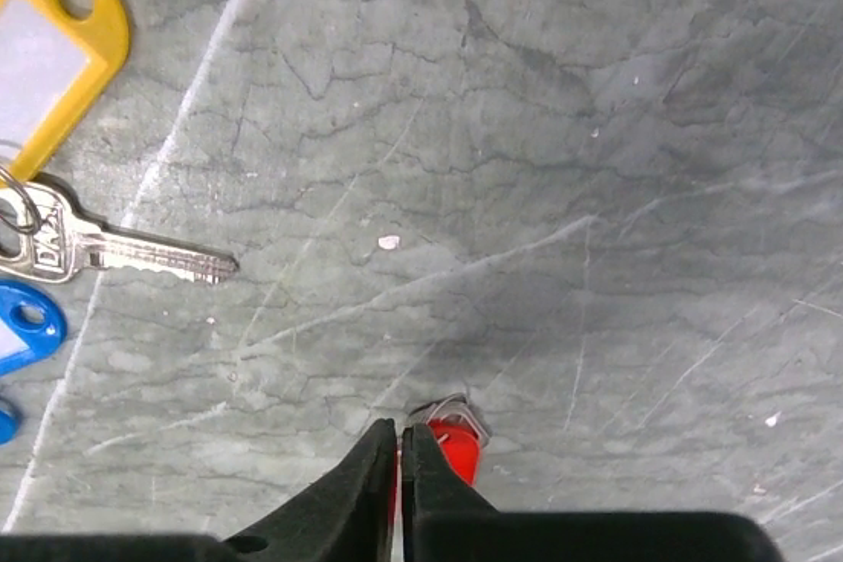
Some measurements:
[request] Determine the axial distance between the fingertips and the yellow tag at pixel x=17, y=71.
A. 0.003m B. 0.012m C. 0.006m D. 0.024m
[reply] D. 0.024m
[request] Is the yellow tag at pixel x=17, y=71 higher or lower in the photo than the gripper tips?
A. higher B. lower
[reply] A. higher
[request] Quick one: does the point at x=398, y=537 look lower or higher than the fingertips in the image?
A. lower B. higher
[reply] A. lower
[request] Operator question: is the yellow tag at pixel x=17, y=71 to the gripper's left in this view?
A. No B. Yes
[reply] B. Yes
